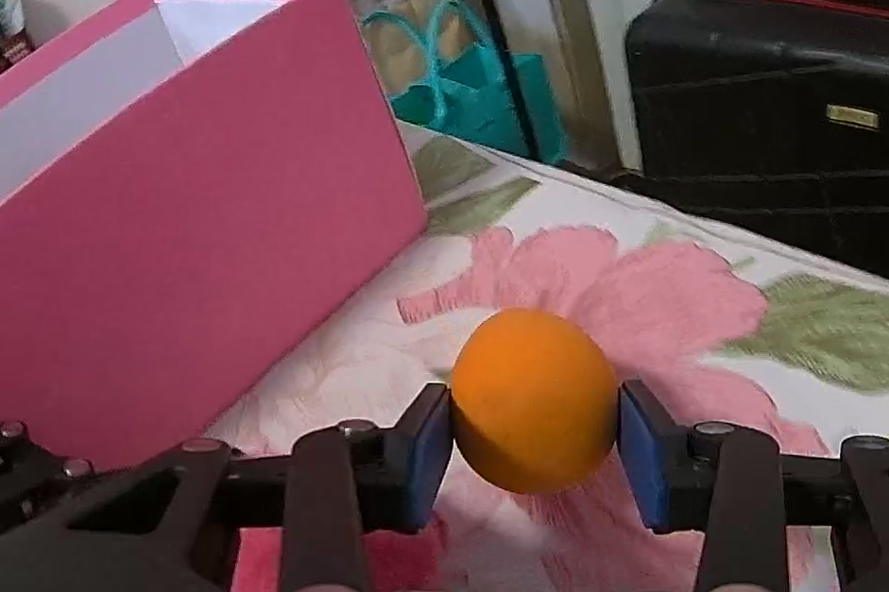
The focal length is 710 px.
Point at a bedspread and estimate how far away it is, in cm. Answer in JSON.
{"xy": [743, 328], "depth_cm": 20.6}
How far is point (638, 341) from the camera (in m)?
0.212
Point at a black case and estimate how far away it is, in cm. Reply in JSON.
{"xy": [802, 118], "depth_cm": 63.9}
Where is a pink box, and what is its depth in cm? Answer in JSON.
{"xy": [193, 170], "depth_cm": 19.7}
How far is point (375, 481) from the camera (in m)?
0.098
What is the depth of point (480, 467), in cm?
13.9
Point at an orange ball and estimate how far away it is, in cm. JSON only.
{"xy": [534, 387], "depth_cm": 13.5}
